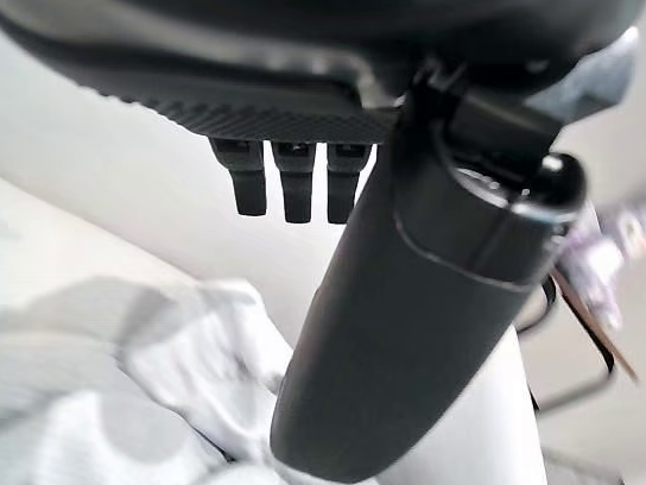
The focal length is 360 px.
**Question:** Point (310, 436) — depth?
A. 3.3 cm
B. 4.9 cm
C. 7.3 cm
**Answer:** C

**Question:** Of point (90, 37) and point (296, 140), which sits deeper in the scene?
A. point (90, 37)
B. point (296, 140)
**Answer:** B

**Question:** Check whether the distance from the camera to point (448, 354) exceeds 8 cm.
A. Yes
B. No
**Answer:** B

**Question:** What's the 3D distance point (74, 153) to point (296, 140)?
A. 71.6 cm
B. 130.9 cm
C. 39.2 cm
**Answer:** C

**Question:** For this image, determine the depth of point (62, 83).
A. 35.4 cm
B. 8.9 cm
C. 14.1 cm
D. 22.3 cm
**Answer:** A

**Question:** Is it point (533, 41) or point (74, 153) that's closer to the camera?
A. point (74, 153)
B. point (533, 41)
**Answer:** B

